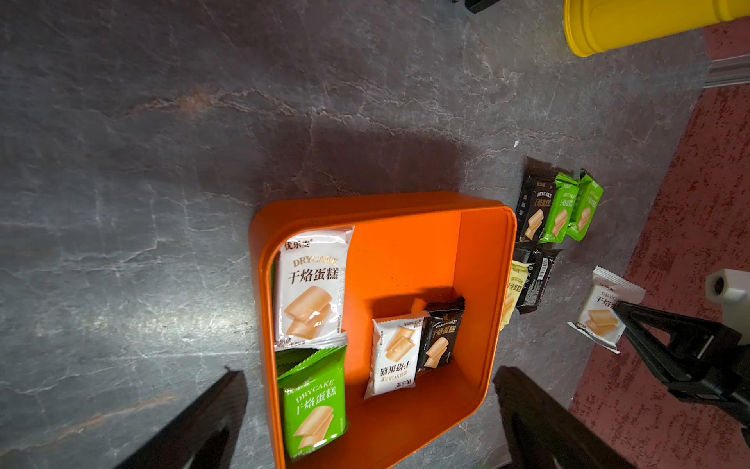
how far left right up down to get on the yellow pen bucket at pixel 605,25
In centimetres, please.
Lining the jaws up with the yellow pen bucket at pixel 605,25 requires a translation of 20.9 cm right and 13.7 cm up.
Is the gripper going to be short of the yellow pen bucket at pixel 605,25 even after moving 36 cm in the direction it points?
nope
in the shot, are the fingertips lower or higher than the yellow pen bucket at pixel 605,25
The fingertips are lower in the shot.
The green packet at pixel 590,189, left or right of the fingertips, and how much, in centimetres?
Lining my fingers up with the green packet at pixel 590,189 takes a sideways move of 27.6 cm right.
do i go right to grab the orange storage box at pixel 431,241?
yep
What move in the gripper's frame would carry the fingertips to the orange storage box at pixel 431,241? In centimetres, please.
The hand-frame displacement from the fingertips to the orange storage box at pixel 431,241 is 5.3 cm right, 2.7 cm down and 14.8 cm forward.
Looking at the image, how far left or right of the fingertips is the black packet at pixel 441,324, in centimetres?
Seen from the wrist camera, the black packet at pixel 441,324 is offset from the fingertips by 6.5 cm right.
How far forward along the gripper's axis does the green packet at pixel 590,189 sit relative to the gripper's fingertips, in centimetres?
The forward distance from the fingertips along the gripper's axis to the green packet at pixel 590,189 is 25.8 cm.
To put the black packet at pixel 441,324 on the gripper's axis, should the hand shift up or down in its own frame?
To aim directly at the black packet at pixel 441,324, the end effector must shift, in its own frame, down.
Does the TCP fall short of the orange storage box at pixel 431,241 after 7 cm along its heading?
yep
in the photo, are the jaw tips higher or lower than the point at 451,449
The jaw tips are higher in the photo.
